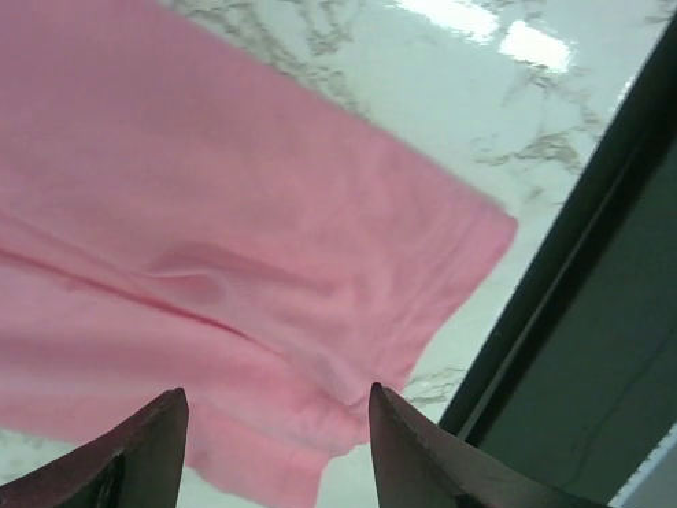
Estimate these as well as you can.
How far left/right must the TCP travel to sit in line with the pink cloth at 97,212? 8.1 cm left
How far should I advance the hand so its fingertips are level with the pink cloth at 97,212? around 11.7 cm
